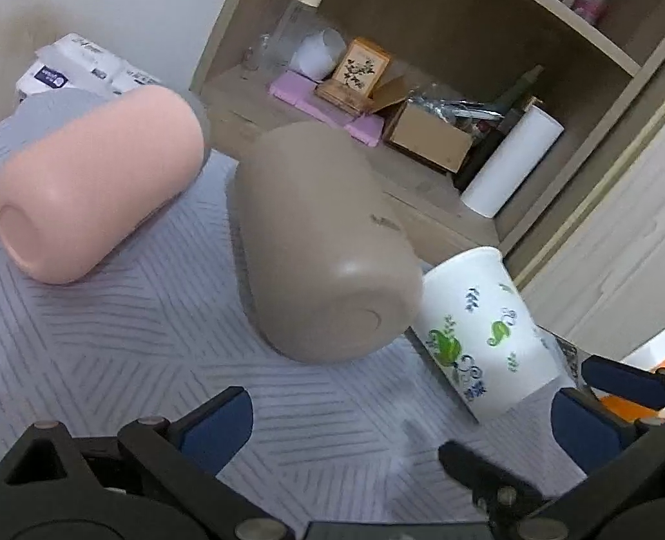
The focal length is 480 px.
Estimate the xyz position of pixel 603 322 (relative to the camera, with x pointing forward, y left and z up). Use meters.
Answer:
(0.624, -0.396, -0.076)

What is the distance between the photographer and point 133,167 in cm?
19.4

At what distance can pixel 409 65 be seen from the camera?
79.6 cm

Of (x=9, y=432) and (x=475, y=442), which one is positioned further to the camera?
(x=475, y=442)

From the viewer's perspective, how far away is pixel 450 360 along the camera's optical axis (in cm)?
24.3

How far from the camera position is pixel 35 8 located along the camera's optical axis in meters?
0.882

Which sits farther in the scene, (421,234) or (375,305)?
(421,234)

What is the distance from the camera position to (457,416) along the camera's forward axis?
251mm

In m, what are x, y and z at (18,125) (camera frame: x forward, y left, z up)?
(0.248, 0.204, 0.091)

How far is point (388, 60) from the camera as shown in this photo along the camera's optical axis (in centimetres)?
71.8

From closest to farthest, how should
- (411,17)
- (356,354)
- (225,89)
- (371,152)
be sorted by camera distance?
1. (356,354)
2. (225,89)
3. (371,152)
4. (411,17)

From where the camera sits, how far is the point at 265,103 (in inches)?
25.09

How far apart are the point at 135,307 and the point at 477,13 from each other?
2.512ft

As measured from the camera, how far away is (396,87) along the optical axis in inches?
29.92

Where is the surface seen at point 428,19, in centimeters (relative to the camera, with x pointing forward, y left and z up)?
(74.4, -15.5, 43.8)

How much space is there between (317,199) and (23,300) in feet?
0.454

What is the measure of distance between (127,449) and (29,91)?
0.840m

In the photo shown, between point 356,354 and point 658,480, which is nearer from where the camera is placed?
point 658,480

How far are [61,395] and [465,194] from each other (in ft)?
2.109

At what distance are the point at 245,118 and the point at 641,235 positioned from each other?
0.537 m

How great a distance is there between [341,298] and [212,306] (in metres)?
0.073

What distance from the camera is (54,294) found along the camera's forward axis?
187 mm

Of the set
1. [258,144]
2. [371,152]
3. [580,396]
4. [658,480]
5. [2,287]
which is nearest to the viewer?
[658,480]
